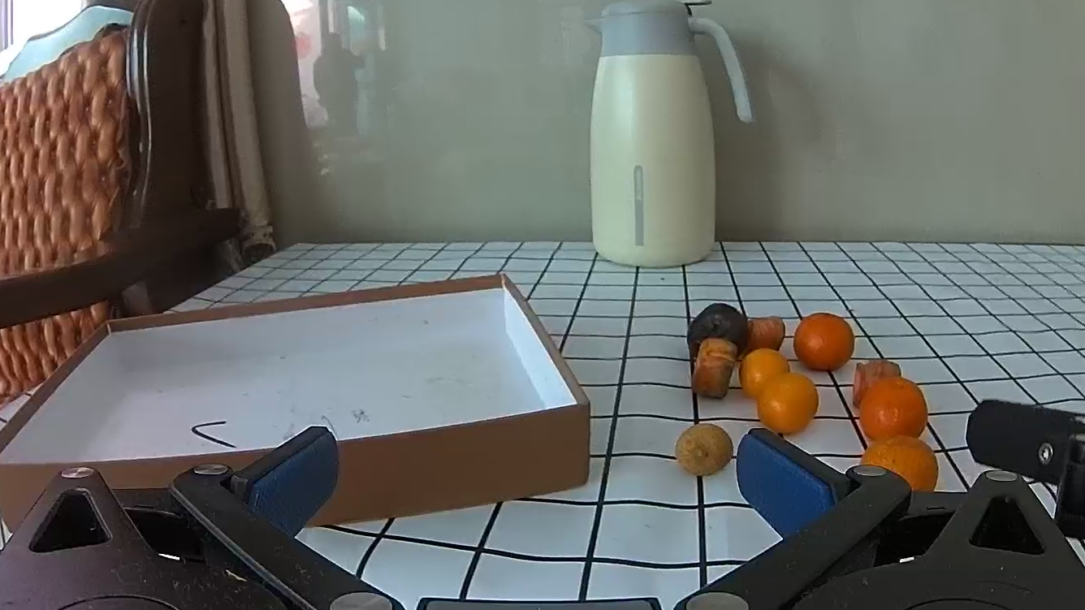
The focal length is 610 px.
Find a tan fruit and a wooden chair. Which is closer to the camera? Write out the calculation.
Tan fruit: pixel (702, 447), depth ≈ 27.9 cm
Wooden chair: pixel (36, 179), depth ≈ 66.8 cm
Compare the depths: 27.9 < 66.8
Closer to the camera: tan fruit
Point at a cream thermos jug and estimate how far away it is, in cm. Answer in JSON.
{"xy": [654, 140], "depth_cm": 57.7}
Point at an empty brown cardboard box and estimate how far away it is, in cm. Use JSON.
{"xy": [313, 375], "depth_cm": 40.6}
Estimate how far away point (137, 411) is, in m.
0.353
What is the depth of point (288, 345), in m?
0.436
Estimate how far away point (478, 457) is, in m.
0.263
